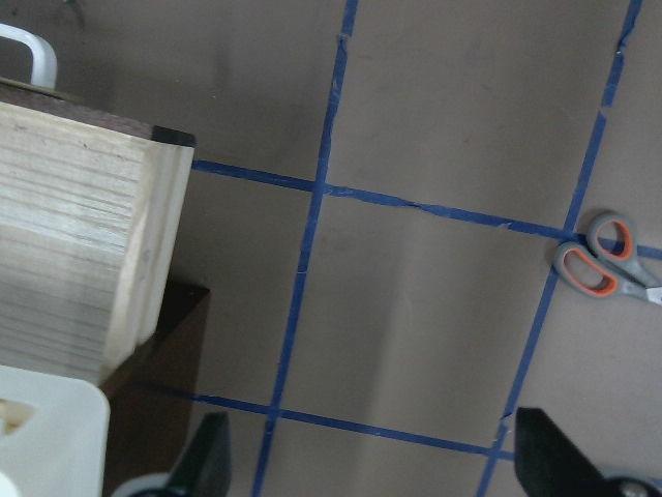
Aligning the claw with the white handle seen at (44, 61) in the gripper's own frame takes 19 centimeters to the left and 16 centimeters up.
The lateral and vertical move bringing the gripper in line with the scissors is 26 centimeters to the right and 1 centimeter up.
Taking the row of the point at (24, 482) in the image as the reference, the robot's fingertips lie above it.
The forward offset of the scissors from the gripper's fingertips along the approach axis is 30 centimeters.
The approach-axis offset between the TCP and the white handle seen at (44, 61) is 15 centimeters.
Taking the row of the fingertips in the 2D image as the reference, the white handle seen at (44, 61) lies above it.
